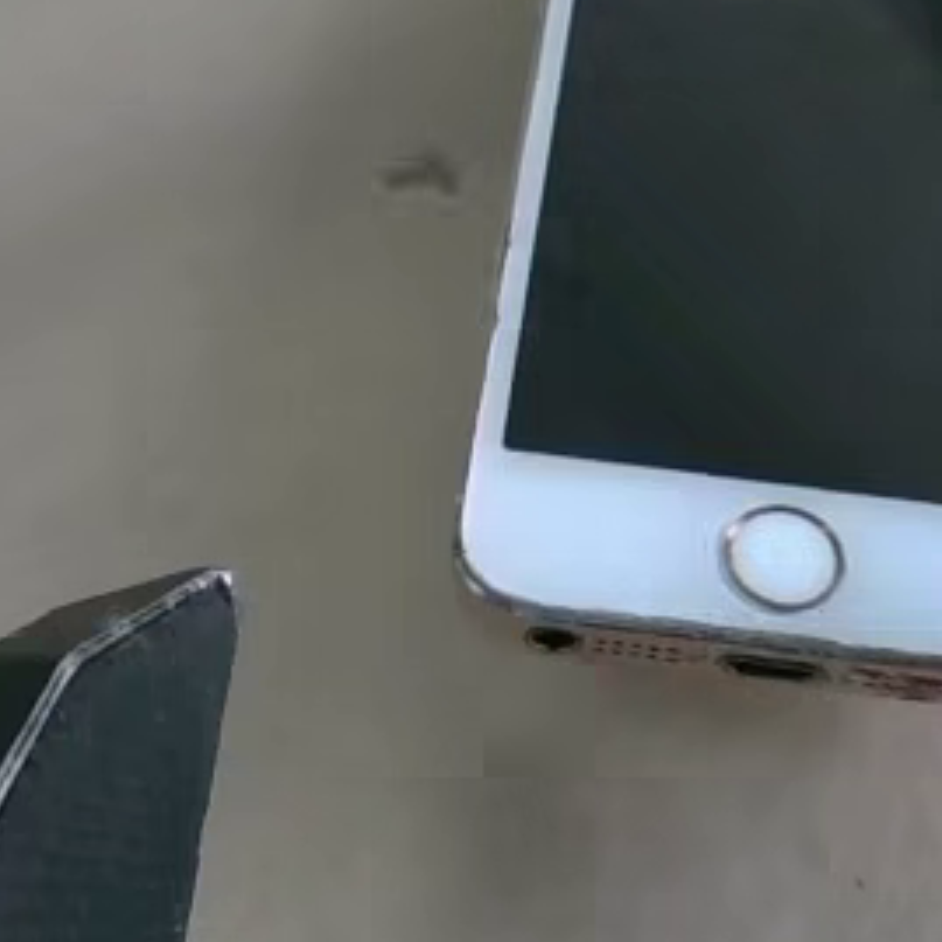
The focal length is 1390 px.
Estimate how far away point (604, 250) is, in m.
0.133
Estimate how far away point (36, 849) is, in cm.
6.9
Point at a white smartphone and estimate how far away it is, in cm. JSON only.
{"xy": [779, 453], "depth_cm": 12.2}
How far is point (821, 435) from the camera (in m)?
0.123
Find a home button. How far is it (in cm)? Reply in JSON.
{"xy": [779, 551], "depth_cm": 11.6}
